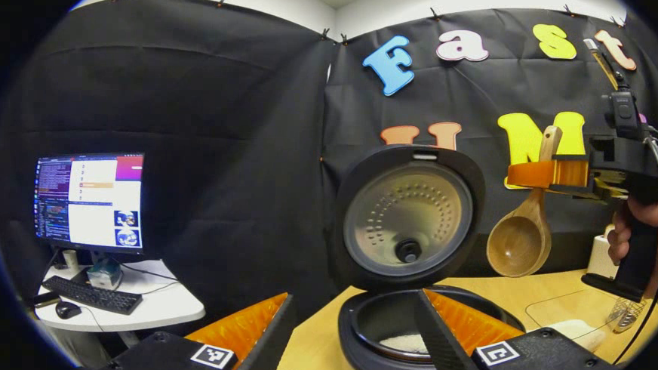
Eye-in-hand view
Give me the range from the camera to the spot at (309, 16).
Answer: 1.33 m.
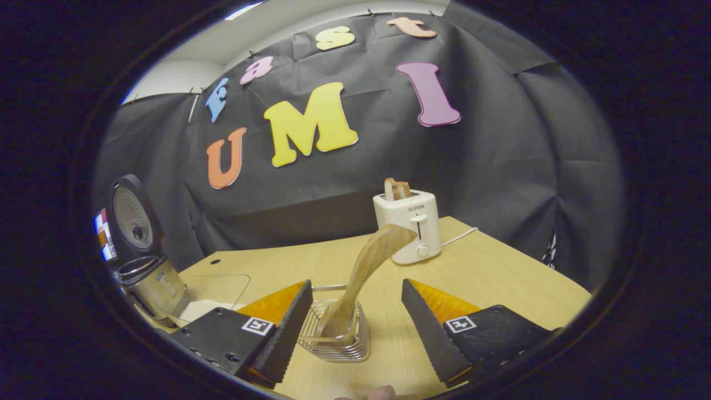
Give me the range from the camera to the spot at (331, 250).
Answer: 0.59 m.
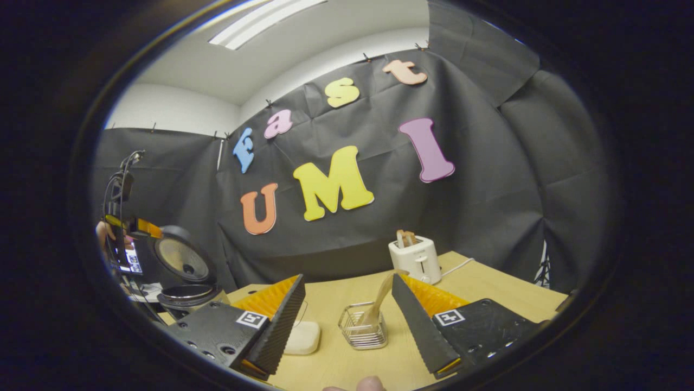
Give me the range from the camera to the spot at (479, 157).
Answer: 0.57 m.
